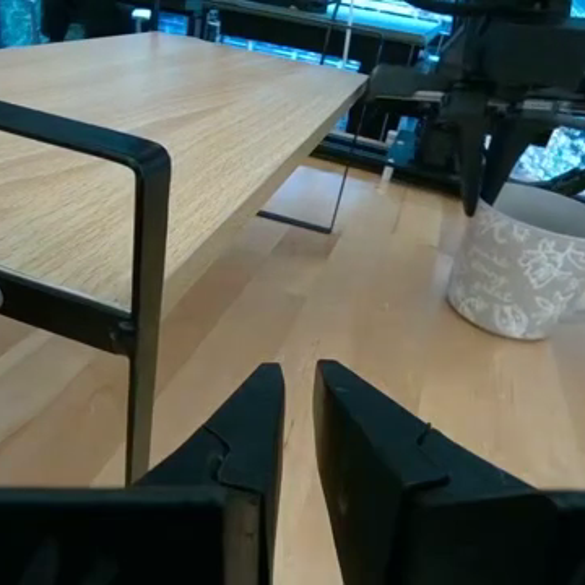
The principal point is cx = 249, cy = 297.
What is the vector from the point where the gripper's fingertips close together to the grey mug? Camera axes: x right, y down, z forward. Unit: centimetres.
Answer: (19.6, -5.8, 26.2)
